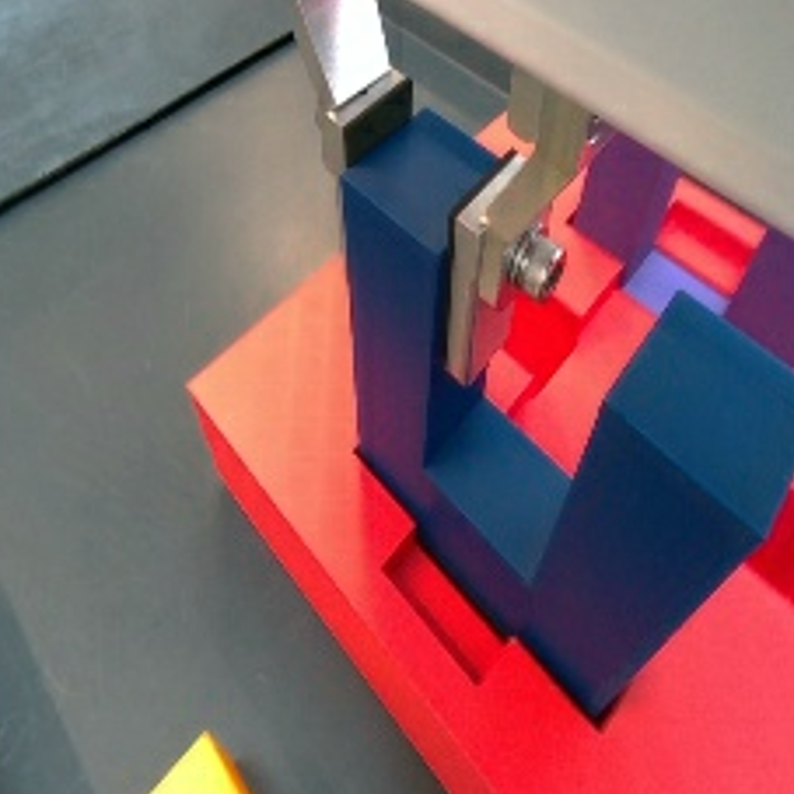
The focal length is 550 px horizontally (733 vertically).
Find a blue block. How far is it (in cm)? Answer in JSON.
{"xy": [694, 456], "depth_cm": 9.7}
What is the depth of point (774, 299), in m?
0.205
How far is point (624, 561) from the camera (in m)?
0.121
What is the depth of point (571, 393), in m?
0.221
